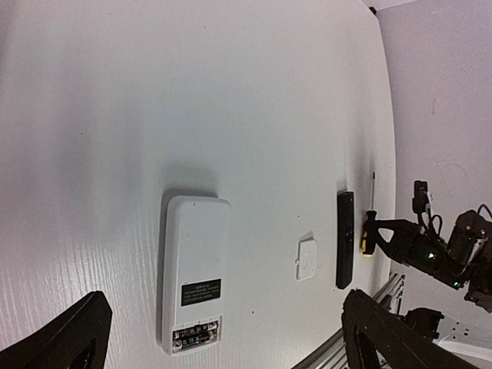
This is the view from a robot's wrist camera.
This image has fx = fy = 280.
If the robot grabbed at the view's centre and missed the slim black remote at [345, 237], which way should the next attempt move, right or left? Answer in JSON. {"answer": "right"}
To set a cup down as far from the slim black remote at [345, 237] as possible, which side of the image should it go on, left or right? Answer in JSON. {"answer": "left"}
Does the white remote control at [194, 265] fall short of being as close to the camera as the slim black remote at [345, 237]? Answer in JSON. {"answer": "no"}
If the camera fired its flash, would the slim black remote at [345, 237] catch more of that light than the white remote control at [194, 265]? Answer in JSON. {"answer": "no"}
